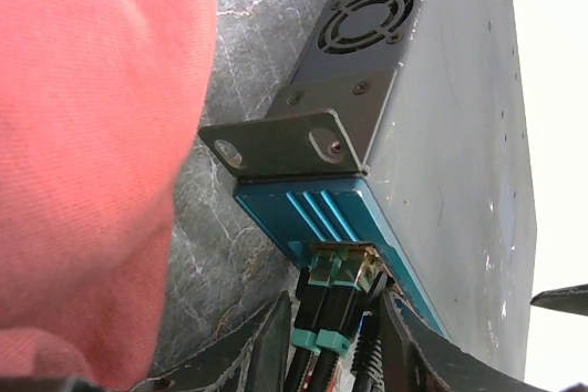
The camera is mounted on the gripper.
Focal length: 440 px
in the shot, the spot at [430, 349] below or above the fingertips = below
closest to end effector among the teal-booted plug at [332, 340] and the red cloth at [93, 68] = teal-booted plug
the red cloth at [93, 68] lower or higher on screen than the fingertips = higher
